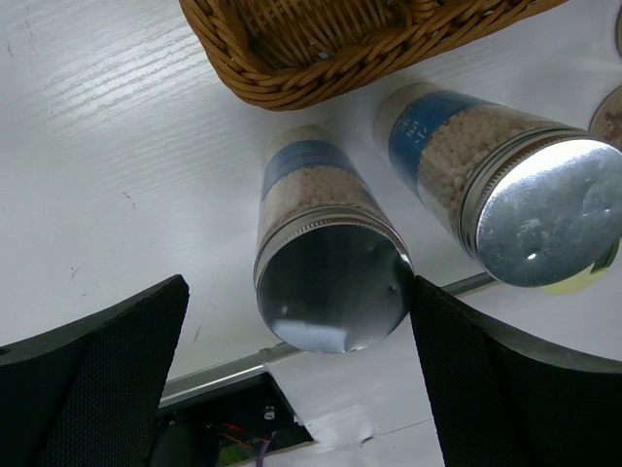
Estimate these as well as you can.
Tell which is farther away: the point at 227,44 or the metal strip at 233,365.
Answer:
The metal strip at 233,365
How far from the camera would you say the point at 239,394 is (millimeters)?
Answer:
Approximately 356 millimeters
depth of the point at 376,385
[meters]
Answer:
Approximately 0.369 meters
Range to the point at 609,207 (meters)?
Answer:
Approximately 0.130 meters
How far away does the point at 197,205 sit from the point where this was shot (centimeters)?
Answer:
Approximately 27.2 centimeters
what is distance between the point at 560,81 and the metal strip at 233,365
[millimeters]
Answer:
Approximately 336 millimeters
